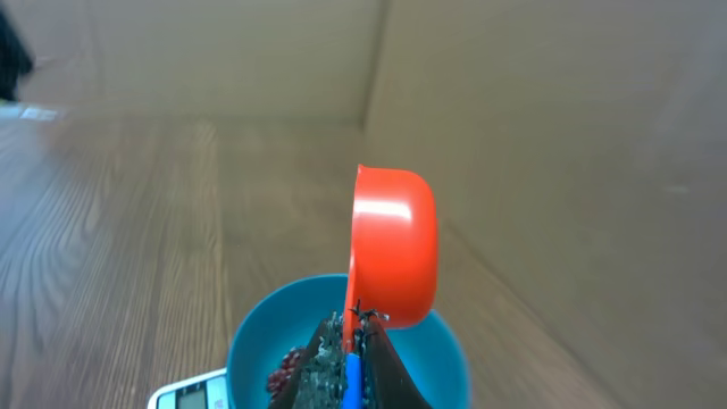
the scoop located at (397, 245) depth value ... 0.12 metres
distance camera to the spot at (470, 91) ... 0.59 metres
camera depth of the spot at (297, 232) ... 0.56 metres
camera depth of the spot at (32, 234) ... 0.46 metres
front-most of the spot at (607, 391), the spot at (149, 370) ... the spot at (149, 370)
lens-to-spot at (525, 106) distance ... 0.48 metres
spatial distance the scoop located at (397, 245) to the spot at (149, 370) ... 0.33 metres
